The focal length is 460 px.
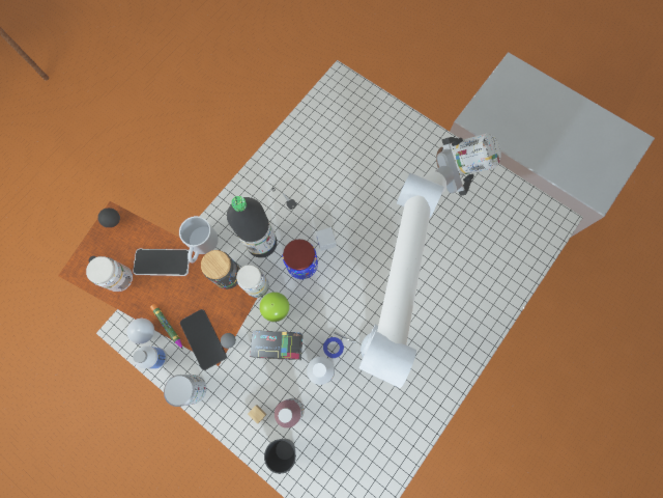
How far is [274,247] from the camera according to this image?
1.267 metres

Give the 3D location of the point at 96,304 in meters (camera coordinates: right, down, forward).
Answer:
(-1.094, 0.258, 2.139)

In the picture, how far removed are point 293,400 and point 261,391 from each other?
13.4 cm

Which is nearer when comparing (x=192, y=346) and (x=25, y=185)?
(x=192, y=346)

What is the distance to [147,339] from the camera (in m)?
1.188

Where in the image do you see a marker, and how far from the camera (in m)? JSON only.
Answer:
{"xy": [166, 325], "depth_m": 1.220}

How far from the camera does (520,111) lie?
5.835 ft

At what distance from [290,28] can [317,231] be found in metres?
1.746

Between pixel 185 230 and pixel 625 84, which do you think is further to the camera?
pixel 625 84

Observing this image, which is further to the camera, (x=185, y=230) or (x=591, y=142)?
(x=591, y=142)

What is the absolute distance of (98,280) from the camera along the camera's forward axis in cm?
115.8

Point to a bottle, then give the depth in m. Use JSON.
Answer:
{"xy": [150, 357], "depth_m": 1.127}

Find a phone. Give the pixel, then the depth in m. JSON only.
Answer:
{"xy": [203, 339], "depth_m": 1.217}

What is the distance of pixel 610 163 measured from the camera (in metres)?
1.713

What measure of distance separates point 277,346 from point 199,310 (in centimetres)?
25.3

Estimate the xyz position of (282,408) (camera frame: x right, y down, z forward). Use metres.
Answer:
(-0.112, 0.364, 1.049)

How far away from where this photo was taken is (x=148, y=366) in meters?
1.131

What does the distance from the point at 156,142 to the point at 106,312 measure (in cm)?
88.6

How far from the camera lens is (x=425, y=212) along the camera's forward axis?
93.1cm

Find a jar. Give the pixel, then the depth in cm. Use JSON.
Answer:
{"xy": [476, 154], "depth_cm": 107.6}

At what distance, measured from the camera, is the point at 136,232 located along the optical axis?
1.310 meters
